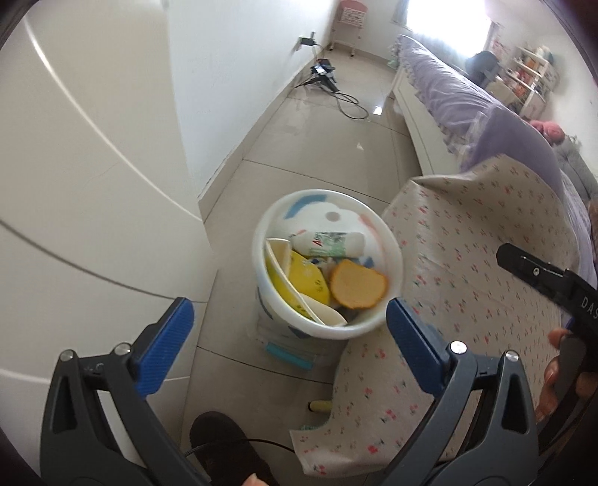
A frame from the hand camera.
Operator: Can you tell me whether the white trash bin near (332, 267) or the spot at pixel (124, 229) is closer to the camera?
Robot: The spot at pixel (124, 229).
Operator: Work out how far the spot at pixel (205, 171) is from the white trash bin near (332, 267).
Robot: 0.409 m.
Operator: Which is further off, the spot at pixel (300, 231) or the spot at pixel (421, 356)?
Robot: The spot at pixel (300, 231).
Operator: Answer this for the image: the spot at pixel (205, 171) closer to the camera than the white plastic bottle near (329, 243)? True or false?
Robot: False.
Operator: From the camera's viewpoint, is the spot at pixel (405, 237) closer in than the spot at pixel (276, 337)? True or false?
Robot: True.
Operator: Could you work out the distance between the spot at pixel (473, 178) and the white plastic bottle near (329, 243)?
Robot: 0.267 m.
